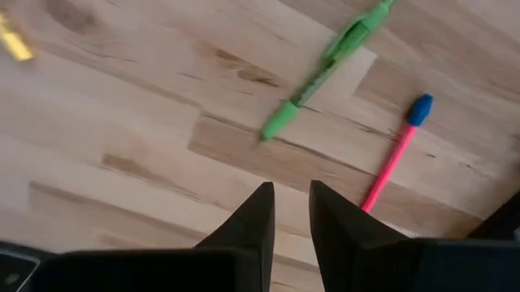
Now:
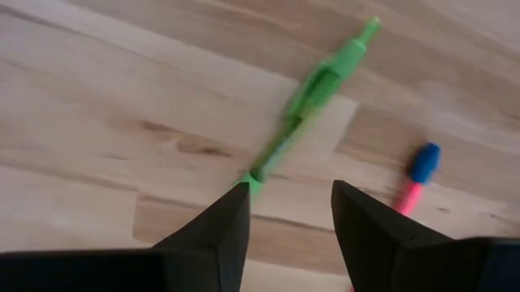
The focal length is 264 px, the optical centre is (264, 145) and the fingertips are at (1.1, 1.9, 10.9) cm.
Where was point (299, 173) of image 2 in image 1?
[325, 108]
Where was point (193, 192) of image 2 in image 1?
[243, 113]
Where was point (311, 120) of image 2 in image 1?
[340, 65]
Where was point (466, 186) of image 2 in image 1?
[450, 137]
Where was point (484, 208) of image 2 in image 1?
[462, 158]
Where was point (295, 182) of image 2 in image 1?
[322, 116]
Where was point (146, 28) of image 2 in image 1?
out of view
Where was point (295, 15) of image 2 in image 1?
out of view
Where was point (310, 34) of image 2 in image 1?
out of view
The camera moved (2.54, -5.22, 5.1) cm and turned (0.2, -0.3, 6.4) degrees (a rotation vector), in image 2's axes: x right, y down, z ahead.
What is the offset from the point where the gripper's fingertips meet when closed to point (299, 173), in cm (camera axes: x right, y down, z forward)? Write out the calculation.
Match in image 1: (325, 108)
Lens distortion: small
With the camera's turn undone = (325, 108) rotated by (-0.2, 0.3, -6.4) degrees = (322, 102)
Disparity in y = 102 - 173 = -71 px
Pixels from centre = 102 - 145 = -43 px
Depth = (focal length * move down - pixels from centre * move ahead) / disparity = (264 * (-5.22) - (-43) * 5.1) / (-71) = (-1378.08 - (-219.3)) / (-71) = -1158.78 / (-71) = 16.3 cm
Right of the camera = (x - centre x) * depth / focal length = (299 - 264) * 16.3 / 264 = 2.2 cm
Down from the camera = (y - centre y) * depth / focal length = (173 - 145) * 16.3 / 264 = 1.7 cm
From the fingertips = (right, down, depth) - fingertips = (2.2, 1.7, 16.3) - (1.1, 1.9, 10.9) = (1.1, -0.2, 5.4) cm
Between the fingers? no
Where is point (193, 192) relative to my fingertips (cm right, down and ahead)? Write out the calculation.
Match in image 1: (243, 113)
Lens distortion: small
With the camera's turn undone = (243, 113) rotated by (-0.2, 0.3, -6.4) degrees = (241, 116)
Disparity in y = 116 - 192 = -76 px
Pixels from centre = 116 - 145 = -29 px
Depth = (focal length * move down - pixels from centre * move ahead) / disparity = (264 * (-5.22) - (-29) * 5.1) / (-76) = (-1378.08 - (-147.9)) / (-76) = -1230.18 / (-76) = 16.2 cm
Right of the camera = (x - centre x) * depth / focal length = (193 - 264) * 16.2 / 264 = -4.4 cm
Down from the camera = (y - centre y) * depth / focal length = (192 - 145) * 16.2 / 264 = 2.9 cm
From the fingertips = (right, down, depth) - fingertips = (-4.4, 2.9, 16.2) - (1.1, 1.9, 10.9) = (-5.5, 1.0, 5.3) cm
Between the fingers? no
